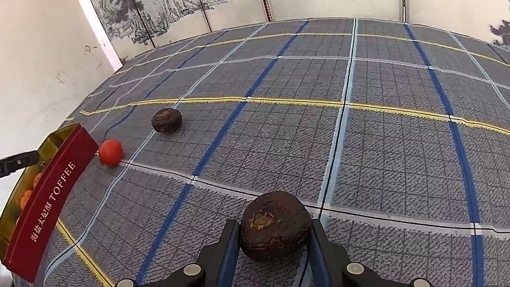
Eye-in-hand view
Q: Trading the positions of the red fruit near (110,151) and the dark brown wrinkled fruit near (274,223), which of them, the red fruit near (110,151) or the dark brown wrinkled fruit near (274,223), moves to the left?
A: the dark brown wrinkled fruit
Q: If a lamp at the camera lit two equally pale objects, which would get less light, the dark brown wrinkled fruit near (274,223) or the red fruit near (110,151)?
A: the red fruit
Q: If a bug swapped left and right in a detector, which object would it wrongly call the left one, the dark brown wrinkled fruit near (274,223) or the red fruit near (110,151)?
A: the dark brown wrinkled fruit
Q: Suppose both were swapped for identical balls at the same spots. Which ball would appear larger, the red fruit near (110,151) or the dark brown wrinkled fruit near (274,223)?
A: the dark brown wrinkled fruit
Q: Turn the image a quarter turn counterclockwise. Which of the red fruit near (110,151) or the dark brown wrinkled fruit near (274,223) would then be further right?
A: the dark brown wrinkled fruit
